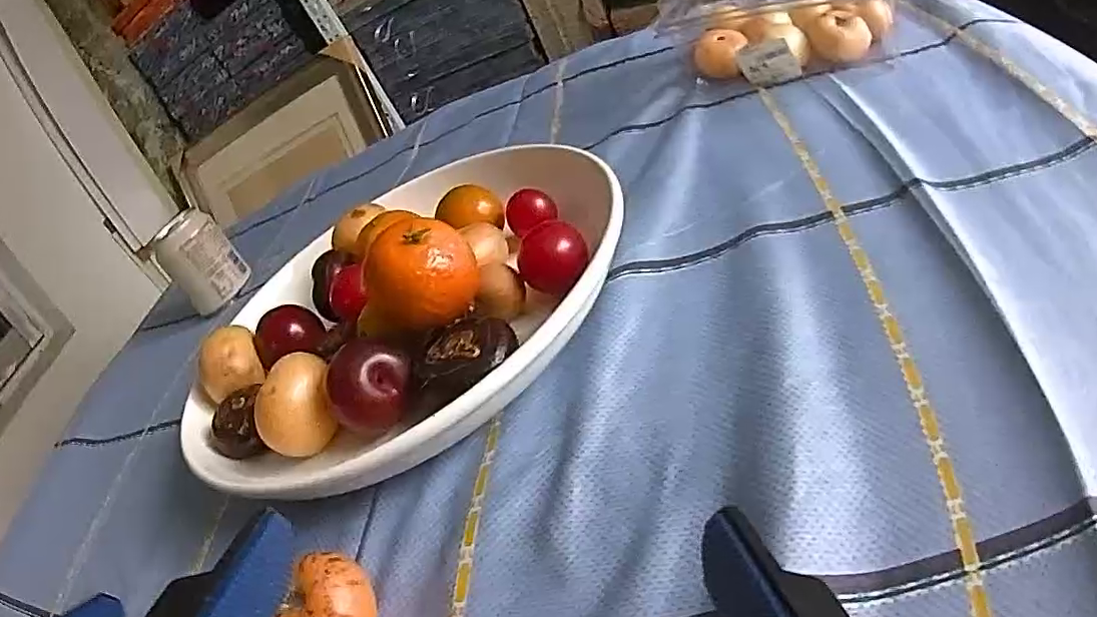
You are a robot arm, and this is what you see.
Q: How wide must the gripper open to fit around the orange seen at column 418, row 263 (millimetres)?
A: 45
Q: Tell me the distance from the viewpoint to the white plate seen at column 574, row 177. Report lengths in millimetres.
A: 309
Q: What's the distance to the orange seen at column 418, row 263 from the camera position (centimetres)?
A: 22.9
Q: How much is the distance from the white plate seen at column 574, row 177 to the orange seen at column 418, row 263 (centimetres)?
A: 12.1
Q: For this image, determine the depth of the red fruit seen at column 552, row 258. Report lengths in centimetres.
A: 25.2
